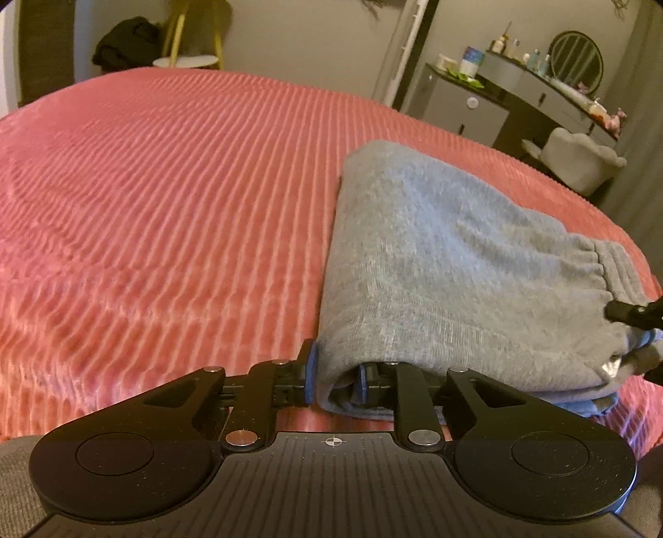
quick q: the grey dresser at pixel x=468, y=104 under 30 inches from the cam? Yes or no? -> No.
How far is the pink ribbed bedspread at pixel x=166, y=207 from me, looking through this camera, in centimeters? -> About 24.4 centimeters from the camera.
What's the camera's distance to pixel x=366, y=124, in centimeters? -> It's about 46.5 centimeters away.
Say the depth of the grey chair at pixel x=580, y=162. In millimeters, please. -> Close to 1065 millimeters.
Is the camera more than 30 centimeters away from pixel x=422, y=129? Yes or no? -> Yes.
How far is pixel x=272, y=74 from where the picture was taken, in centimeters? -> 159.2 centimeters, roughly.
